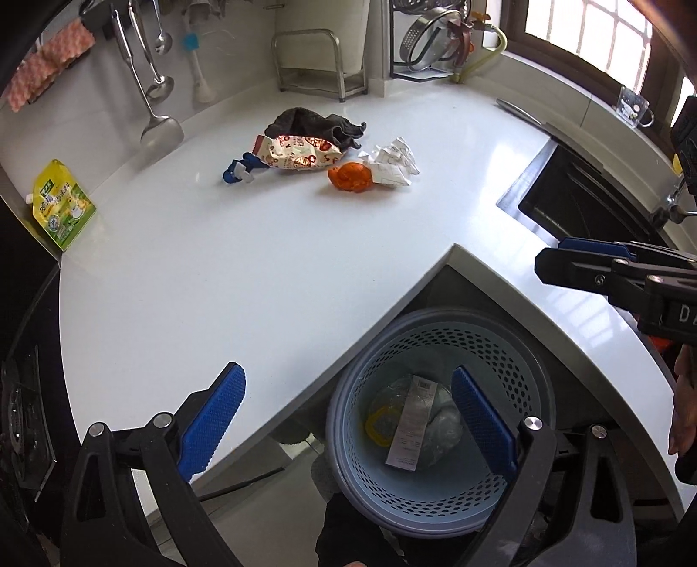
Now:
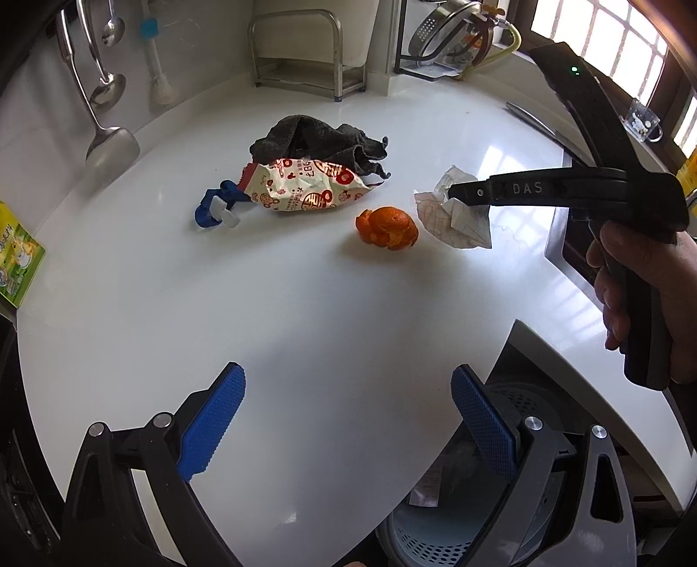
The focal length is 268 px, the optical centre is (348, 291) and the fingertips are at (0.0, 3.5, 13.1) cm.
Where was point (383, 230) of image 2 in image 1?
[346, 176]
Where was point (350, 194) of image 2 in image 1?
[329, 158]
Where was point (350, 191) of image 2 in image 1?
[328, 155]
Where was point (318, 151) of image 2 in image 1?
[313, 133]
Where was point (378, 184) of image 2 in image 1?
[352, 153]
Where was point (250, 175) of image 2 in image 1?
[260, 144]
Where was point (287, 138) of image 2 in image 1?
[288, 123]
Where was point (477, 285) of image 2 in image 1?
[420, 216]
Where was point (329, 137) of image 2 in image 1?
[319, 122]
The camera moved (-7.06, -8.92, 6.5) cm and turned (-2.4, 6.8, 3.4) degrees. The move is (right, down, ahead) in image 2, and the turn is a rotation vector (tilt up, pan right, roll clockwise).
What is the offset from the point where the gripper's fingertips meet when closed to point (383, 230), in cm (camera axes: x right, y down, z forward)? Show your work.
Match in image 1: (346, 176)
Lens distortion: small
Without the rotation = (346, 176) rotated by (2.4, -6.8, -3.4) degrees = (306, 163)
Disparity in x = 306 - 383 = -77 px
Pixels from centre = 306 - 348 = -42 px
Depth = (focal length × move right - pixels from centre × move ahead) / disparity = (268 × (-7.06) - (-42) × 6.5) / (-77) = (-1892.08 - (-273)) / (-77) = -1619.08 / (-77) = 21.0 cm
Right of the camera ≈ 2.8 cm
Down from the camera ≈ -5.0 cm
From the fingertips = (right, down, depth) - fingertips = (2.8, -5.0, 21.0) - (0.0, 3.5, 13.1) = (2.8, -8.5, 7.9) cm
Between the fingers? no
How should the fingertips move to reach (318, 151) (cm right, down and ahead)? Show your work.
Match in image 1: (313, 133)
Lens distortion: too large to triangulate
Depth ≈ 23.7 cm
Right of the camera ≈ -3.0 cm
Down from the camera ≈ -13.8 cm
From the fingertips = (right, down, depth) - fingertips = (-3.0, -13.8, 23.7) - (0.0, 3.5, 13.1) = (-3.0, -17.3, 10.6) cm
Between the fingers? no
